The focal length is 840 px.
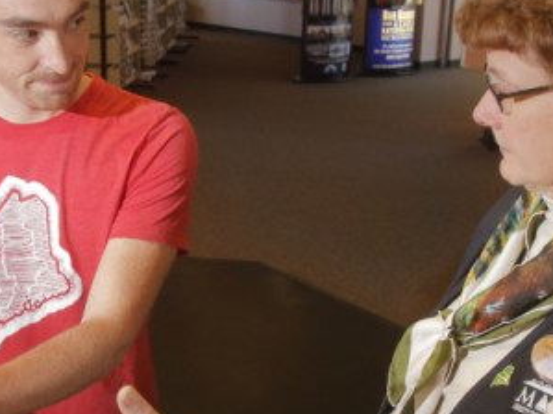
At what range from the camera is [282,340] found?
3.93 m

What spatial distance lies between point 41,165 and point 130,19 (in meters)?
8.26

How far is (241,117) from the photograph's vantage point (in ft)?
27.4

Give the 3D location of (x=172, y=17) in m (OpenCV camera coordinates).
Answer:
(-1.53, -2.81, 12.34)

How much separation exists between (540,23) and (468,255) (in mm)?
513

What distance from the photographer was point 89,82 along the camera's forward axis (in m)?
1.51

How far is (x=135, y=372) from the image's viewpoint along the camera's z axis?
1.51 metres

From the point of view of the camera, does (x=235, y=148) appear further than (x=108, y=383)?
Yes

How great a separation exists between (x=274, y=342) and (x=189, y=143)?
8.32ft

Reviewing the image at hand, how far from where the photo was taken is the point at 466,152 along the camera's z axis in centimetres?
740

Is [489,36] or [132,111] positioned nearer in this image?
[489,36]

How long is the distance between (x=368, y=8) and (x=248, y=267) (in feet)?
21.0

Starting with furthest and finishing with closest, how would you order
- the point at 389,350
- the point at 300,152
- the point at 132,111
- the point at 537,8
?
the point at 300,152 → the point at 389,350 → the point at 132,111 → the point at 537,8

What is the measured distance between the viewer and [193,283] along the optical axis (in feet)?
14.8

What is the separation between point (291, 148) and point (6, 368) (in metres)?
6.14

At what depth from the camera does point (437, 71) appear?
36.9 ft

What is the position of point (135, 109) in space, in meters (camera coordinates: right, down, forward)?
(-0.25, -0.17, 1.46)

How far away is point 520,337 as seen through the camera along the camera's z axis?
115 centimetres

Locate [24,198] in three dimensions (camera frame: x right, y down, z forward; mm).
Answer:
(-436, -14, 1419)

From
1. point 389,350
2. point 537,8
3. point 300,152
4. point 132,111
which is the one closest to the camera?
point 537,8

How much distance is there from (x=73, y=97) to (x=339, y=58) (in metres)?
9.07

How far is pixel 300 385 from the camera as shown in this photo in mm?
3552
